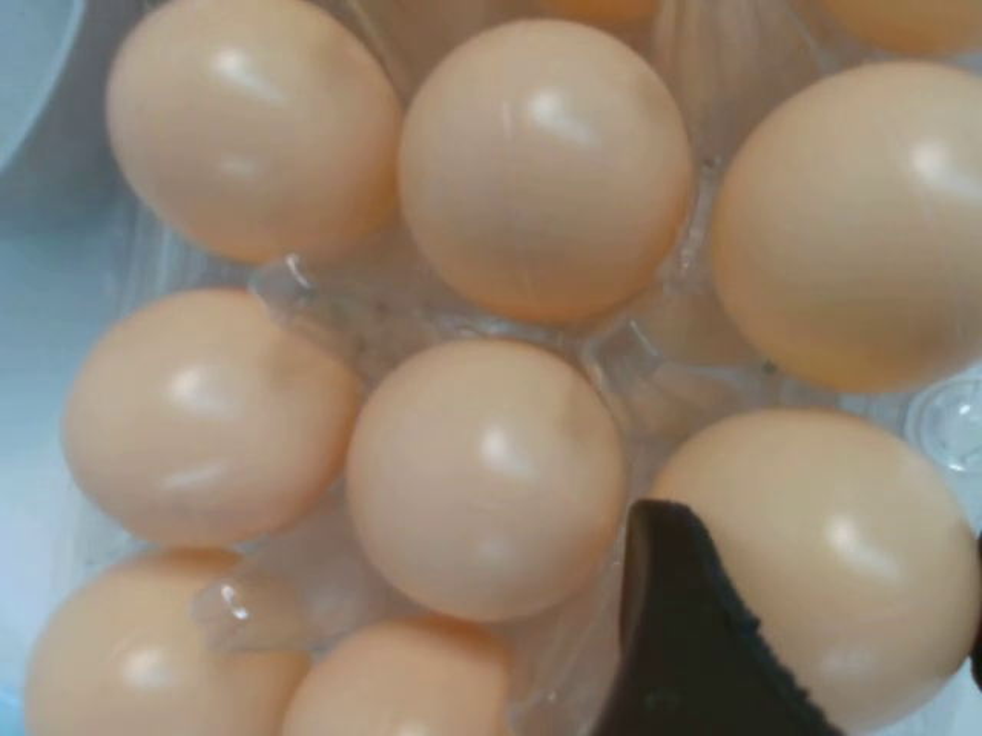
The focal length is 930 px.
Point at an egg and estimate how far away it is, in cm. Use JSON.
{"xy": [209, 420], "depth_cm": 14.3}
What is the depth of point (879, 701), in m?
0.117
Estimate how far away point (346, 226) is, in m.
0.151
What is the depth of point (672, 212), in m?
0.137
